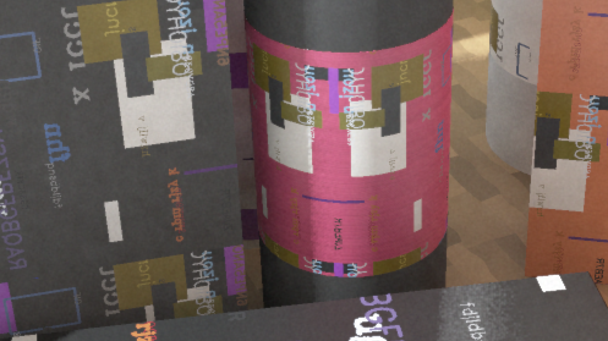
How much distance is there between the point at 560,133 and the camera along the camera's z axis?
0.417m

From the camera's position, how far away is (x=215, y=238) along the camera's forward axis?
14.85 inches

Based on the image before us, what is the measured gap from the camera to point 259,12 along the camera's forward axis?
35.7 cm

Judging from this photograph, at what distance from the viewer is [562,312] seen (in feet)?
1.222
